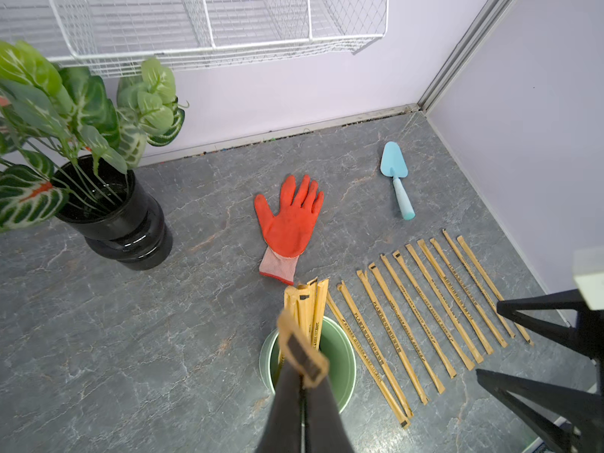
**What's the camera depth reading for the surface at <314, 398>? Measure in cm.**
Around 7.1 centimetres.

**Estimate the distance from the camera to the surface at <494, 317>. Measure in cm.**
Looks like 53.7 centimetres.

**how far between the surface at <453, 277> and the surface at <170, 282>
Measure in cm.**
I get 56.4 centimetres.

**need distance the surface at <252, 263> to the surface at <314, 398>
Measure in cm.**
Roughly 41.9 centimetres in a straight line.

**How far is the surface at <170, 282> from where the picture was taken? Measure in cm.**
It's roughly 43.6 centimetres from the lens.

